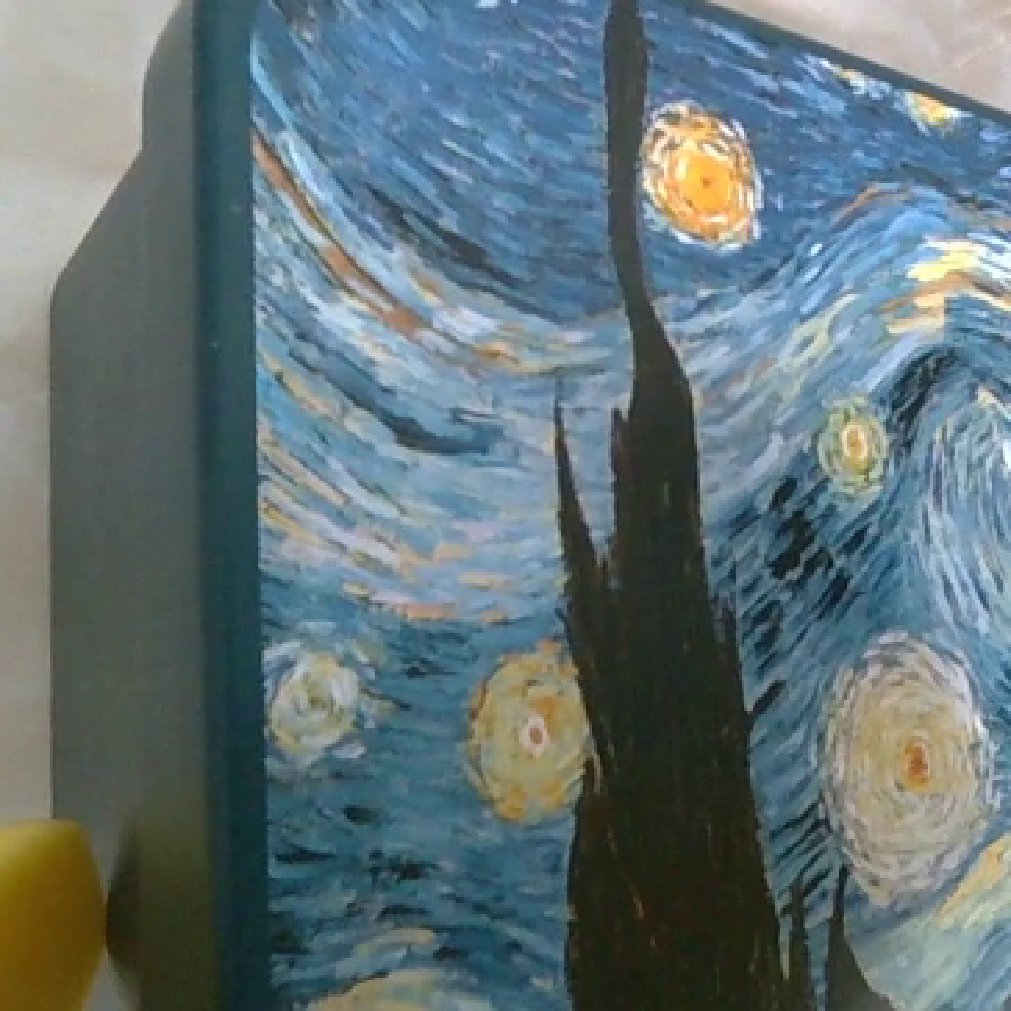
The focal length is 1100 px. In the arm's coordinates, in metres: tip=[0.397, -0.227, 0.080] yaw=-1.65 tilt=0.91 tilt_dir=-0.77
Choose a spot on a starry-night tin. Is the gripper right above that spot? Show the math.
Starry-night tin: pixel (684, 651)
Going straight down, the gripper lands at: (646, 885)
Offset right in the picture ~ -0.007 m, after correcting for the viewing angle (in raw pixels, the point is right of the landing spot)
Offset up in the picture ~ 0.020 m
Picture right, in the arm's axes = (cos(yaw), sin(yaw)) = (cos(-1.65), sin(-1.65)) = (-0.079, -0.997)
Picture up, in the arm's axes = (-sin(yaw), cos(yaw)) = (0.997, -0.079)
Move = offset right * picture right + offset up * picture up = -0.007 * (-0.079, -0.997) + 0.020 * (0.997, -0.079) = (0.020, 0.005) m
Goal = tip + move = (0.397, -0.227) + (0.020, 0.005) = (0.417, -0.222) m
Length of the move = sqrt(0.020**2 + 0.005**2) = 0.021 m
Lined up (within 0.02 m)? 0.021 >= 0.02, so no
